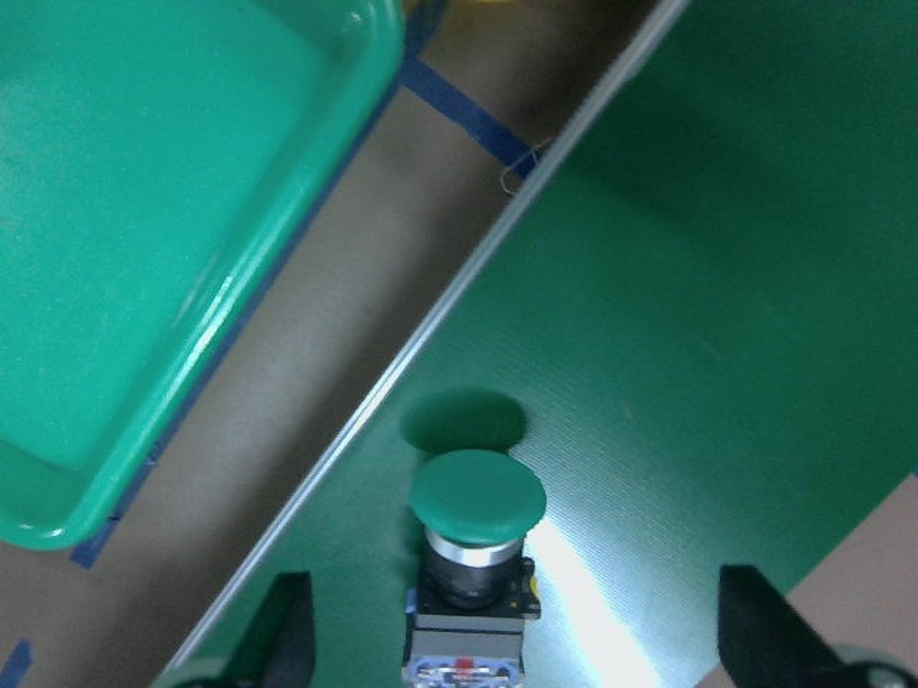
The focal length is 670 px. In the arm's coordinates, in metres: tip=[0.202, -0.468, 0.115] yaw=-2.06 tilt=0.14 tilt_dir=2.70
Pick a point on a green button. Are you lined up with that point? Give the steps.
Green button: pixel (479, 498)
Where the gripper would land: (504, 529)
Gap right in the image ≈ -0.006 m
Gap up in the image ≈ 0.006 m
Image right, in the arm's axes = (cos(yaw), sin(yaw)) = (cos(-2.06), sin(-2.06)) = (-0.470, -0.883)
Image up, in the arm's axes = (-sin(yaw), cos(yaw)) = (0.883, -0.470)
Move = gap right × image right + gap up × image up = -0.006 × (-0.470, -0.883) + 0.006 × (0.883, -0.470) = (0.008, 0.002) m
Goal = tip + move = (0.202, -0.468) + (0.008, 0.002) = (0.210, -0.466) m
Distance to move = √(0.008² + 0.002²) = 0.008 m
Lined up (within 0.02 m)? 0.008 < 0.02, so yes
